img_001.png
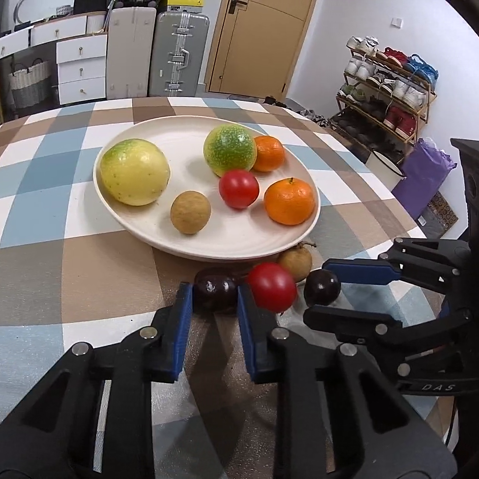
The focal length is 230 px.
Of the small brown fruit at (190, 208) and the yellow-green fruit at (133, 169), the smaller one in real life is the small brown fruit.
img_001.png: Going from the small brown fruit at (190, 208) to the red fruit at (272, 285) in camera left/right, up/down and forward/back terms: 0.047 m to the right, 0.044 m down and 0.023 m back.
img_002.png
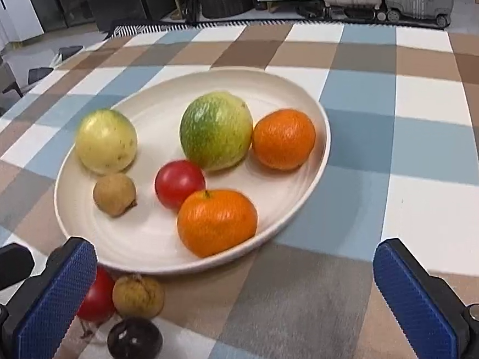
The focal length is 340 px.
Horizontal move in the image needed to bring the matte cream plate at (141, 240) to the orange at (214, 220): right.
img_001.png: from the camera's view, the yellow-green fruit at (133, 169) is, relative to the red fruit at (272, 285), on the left.
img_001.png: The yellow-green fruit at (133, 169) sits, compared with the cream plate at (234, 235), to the left in the photo.
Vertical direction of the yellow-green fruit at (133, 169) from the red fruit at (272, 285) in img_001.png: up
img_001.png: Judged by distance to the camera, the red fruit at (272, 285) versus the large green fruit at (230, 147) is closer.
